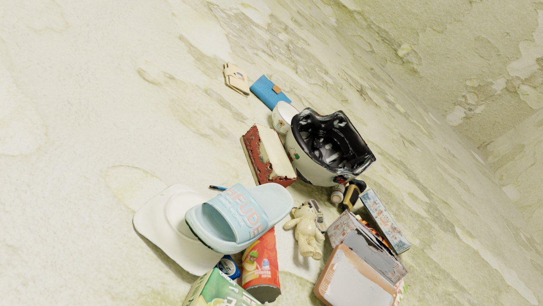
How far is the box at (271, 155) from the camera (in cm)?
96.4
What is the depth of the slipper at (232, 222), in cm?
69.4
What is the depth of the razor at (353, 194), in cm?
113.2
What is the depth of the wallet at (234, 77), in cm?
117.5
